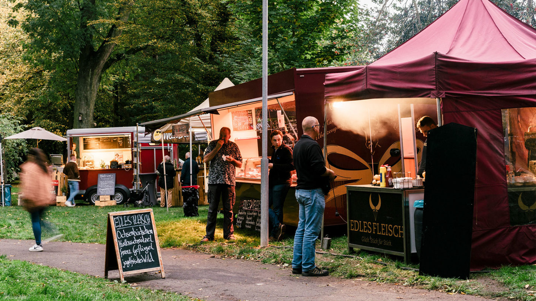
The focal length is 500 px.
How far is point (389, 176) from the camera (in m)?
7.371
